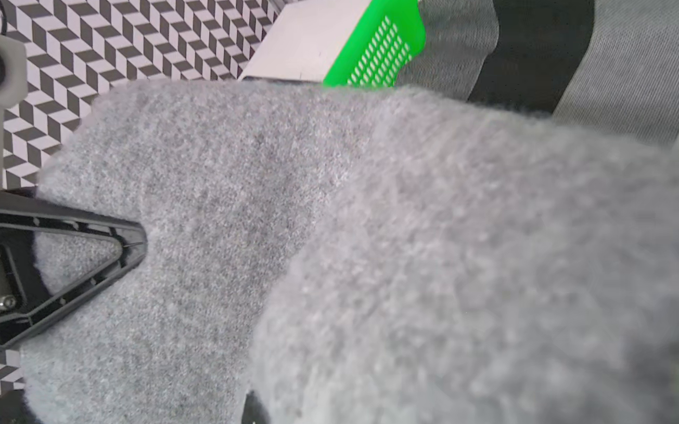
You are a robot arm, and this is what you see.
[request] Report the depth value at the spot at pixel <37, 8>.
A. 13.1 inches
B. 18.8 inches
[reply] B
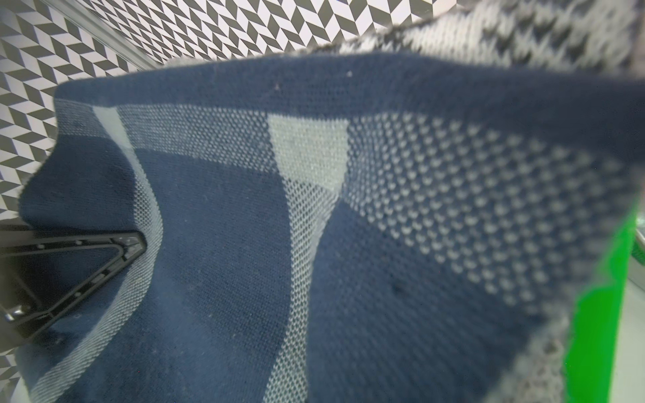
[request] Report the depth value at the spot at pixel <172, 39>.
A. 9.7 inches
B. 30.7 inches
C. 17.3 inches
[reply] C
